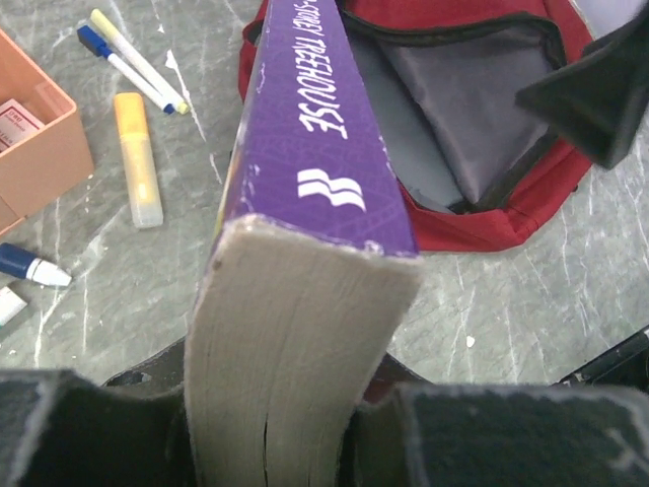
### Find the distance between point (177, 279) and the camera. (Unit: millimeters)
347mm

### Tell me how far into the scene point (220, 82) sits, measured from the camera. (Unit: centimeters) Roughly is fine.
41cm

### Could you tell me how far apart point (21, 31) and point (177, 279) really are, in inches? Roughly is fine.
10in

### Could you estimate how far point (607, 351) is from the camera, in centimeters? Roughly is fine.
47cm

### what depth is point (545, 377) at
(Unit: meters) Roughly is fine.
0.44m

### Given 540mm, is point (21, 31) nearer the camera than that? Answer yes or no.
yes

